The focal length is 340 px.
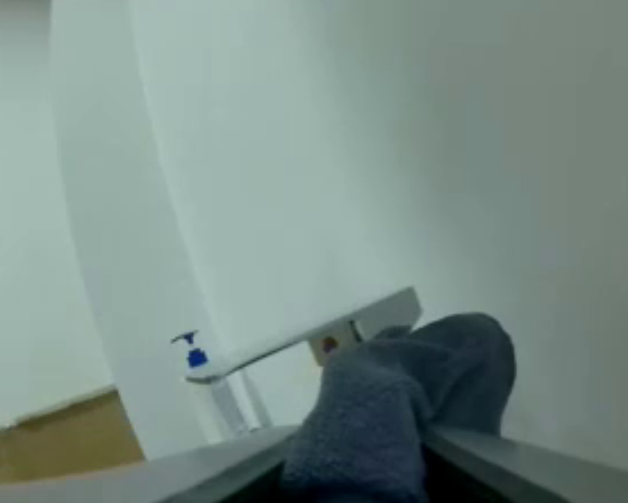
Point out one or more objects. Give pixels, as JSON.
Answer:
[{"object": "cloth", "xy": [374, 467]}]

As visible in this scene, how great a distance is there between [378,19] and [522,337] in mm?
208

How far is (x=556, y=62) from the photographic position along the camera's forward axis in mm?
116

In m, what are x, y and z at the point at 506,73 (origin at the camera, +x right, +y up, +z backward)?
(0.089, 0.086, -0.137)

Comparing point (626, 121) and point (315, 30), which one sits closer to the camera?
point (626, 121)

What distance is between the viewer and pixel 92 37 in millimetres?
710

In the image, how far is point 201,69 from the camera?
17.24 inches

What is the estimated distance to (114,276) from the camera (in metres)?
0.606

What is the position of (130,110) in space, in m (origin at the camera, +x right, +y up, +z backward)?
(-0.414, 0.313, -0.709)

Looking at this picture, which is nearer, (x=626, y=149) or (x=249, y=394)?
(x=626, y=149)

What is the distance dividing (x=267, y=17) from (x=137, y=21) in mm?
675

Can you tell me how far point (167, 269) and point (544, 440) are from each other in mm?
652

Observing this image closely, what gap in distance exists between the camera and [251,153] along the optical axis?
0.366 metres

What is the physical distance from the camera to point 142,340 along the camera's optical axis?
1.949 feet

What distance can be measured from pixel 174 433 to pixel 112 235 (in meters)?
0.383

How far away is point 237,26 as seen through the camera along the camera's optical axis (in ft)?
1.099

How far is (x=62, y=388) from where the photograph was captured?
773 mm

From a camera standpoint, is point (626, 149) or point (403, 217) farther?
point (403, 217)
